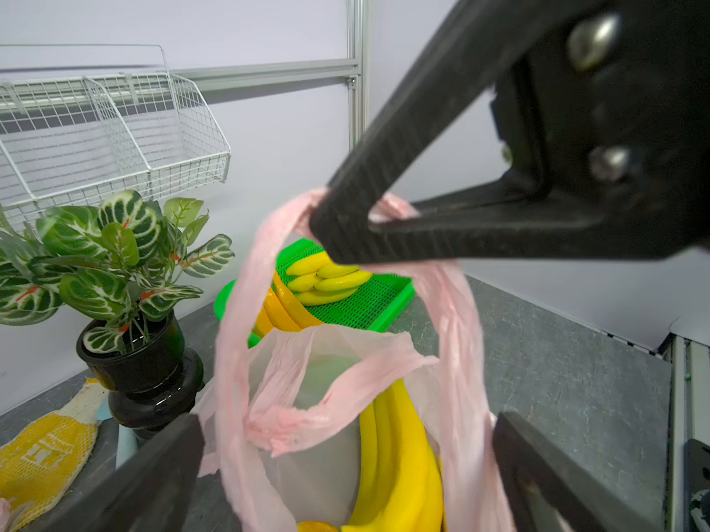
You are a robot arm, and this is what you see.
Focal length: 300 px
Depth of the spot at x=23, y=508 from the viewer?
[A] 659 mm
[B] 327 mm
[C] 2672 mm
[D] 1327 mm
B
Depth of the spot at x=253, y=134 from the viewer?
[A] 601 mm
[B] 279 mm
A
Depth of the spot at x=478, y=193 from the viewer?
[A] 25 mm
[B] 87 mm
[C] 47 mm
B
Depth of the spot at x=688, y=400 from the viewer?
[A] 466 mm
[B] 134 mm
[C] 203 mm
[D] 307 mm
A
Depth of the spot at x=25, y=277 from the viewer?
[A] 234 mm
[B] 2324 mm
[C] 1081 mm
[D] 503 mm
A
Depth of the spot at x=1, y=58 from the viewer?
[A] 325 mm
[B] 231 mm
A
